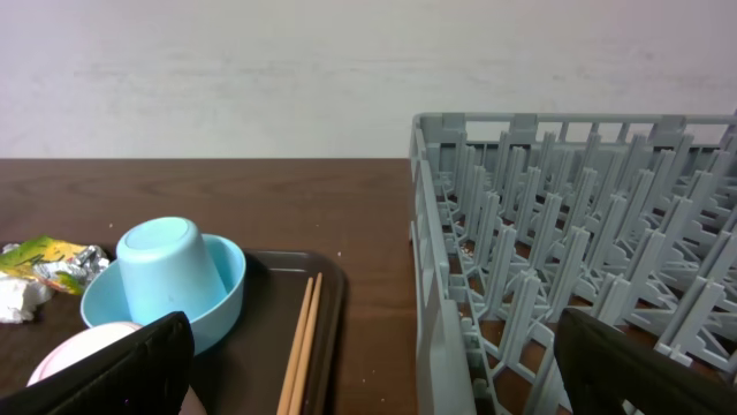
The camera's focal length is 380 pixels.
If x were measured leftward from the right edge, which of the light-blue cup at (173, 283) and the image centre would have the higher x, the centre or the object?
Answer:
The object.
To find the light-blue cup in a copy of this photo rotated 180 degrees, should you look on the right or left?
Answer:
Right.
